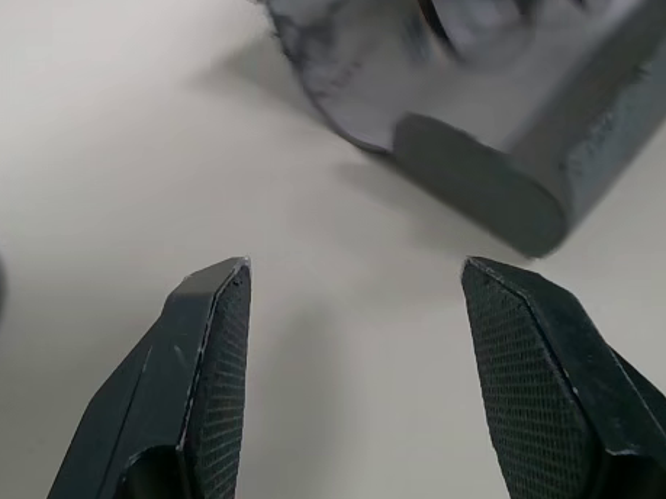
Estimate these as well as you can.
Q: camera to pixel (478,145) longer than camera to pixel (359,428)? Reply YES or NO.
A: YES.
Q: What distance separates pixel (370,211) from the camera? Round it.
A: 7in.
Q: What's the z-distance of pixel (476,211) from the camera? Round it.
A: 7in.
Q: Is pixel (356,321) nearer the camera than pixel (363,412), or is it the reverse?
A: Pixel (363,412).
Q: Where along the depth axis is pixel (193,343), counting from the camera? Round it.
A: 3in.
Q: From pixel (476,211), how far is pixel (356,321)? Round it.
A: 2in.
